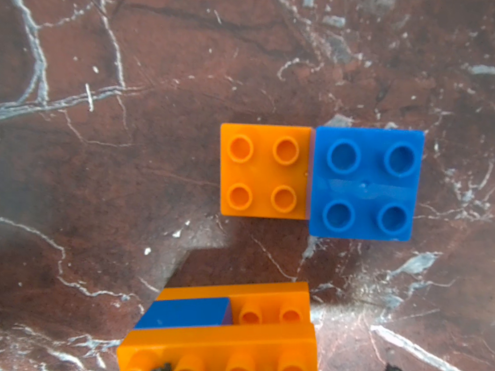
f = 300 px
Jaw opening for the blue brick at [367, 163]? 3.2 cm
Could you estimate how far the orange square at [262, 152] is from the camera? 10.8 cm
